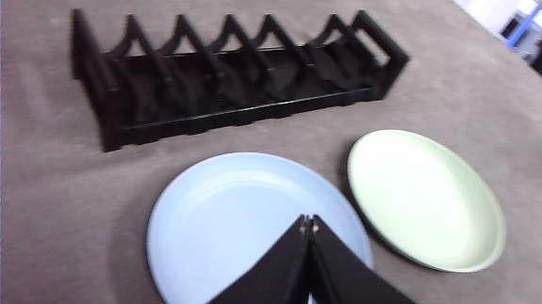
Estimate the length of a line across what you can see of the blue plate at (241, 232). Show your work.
Real size: about 19.4 cm
Edges: (147, 248), (345, 198)
Apparent size = sqrt((345 - 147)^2 + (248 - 198)^2) = 204 px
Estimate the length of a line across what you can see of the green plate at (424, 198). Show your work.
Real size: about 20.3 cm
Edges: (360, 137), (489, 266)
Apparent size = sqrt((489 - 360)^2 + (266 - 137)^2) = 182 px
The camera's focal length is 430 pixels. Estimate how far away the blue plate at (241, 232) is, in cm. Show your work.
Distance from the camera = focal length * real size / apparent size = 430 * 19.4 / 204 = 40.9 cm
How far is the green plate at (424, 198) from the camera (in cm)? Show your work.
Distance from the camera = focal length * real size / apparent size = 430 * 20.3 / 182 = 48.0 cm
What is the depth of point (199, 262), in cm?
36.5
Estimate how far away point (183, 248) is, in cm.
36.6
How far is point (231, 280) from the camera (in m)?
0.37
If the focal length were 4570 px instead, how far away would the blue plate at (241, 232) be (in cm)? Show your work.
Distance from the camera = focal length * real size / apparent size = 4570 * 19.4 / 204 = 434.6 cm
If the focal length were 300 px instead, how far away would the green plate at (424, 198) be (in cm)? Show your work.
Distance from the camera = focal length * real size / apparent size = 300 * 20.3 / 182 = 33.5 cm
